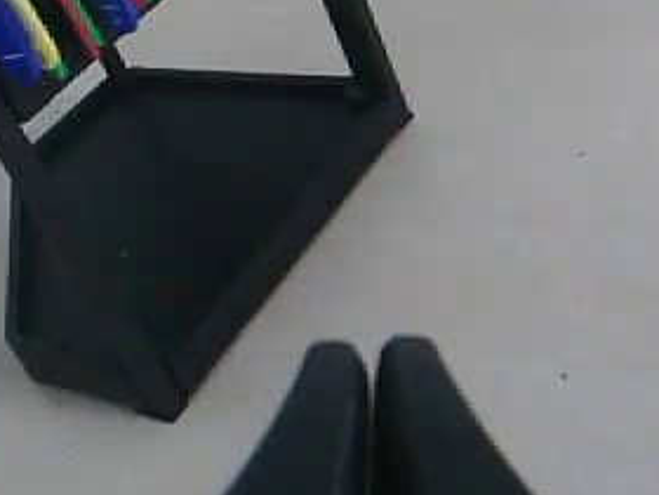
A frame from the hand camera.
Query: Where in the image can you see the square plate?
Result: square plate not found
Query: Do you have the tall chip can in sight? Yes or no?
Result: no
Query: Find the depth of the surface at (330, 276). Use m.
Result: 0.566
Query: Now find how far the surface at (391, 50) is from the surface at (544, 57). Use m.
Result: 0.109
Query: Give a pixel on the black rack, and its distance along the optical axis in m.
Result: (191, 187), 0.648 metres
